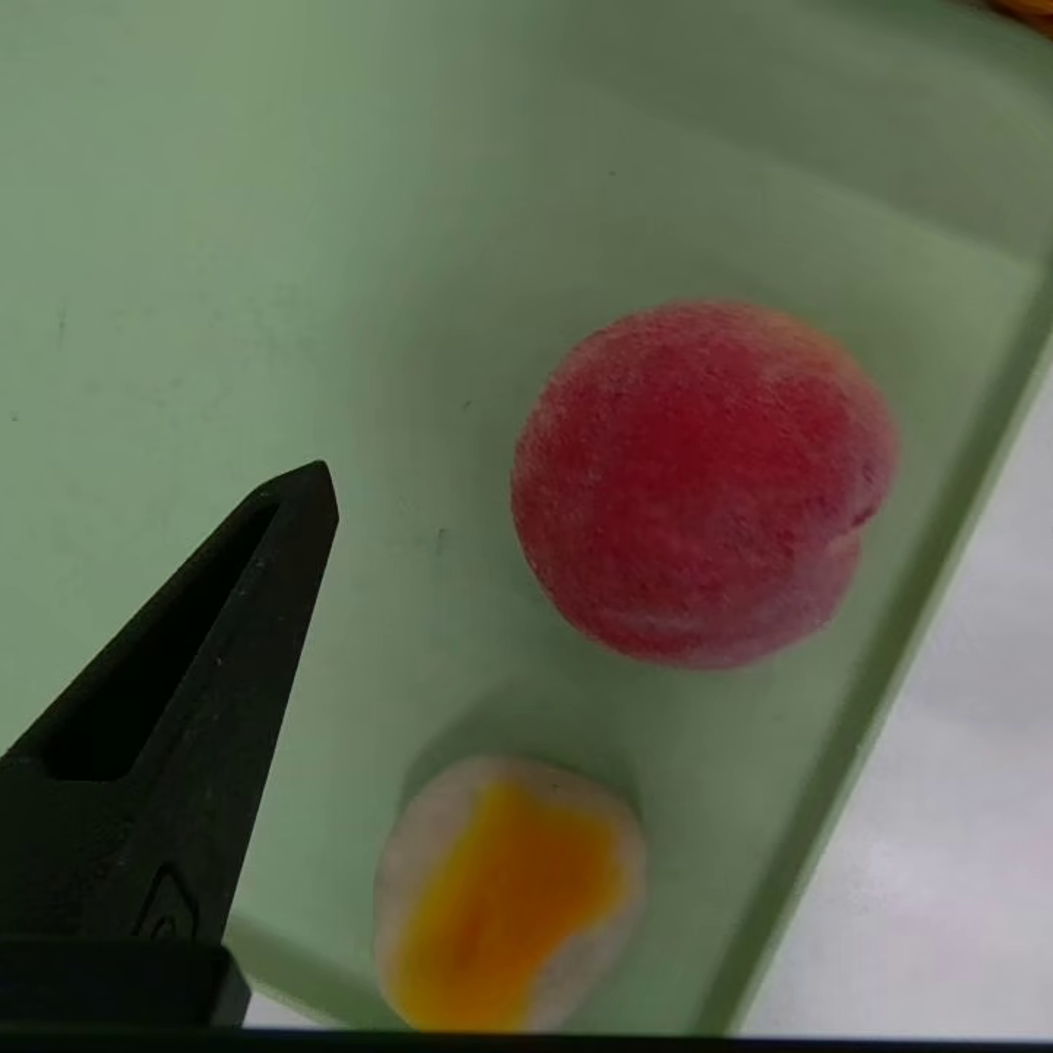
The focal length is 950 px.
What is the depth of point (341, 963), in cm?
23.2
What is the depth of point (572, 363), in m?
0.173
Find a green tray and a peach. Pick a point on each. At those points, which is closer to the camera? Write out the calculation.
Green tray: pixel (122, 253), depth ≈ 23.5 cm
Peach: pixel (707, 448), depth ≈ 14.7 cm
Depths: 14.7 < 23.5
Answer: peach
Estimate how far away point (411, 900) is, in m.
0.196
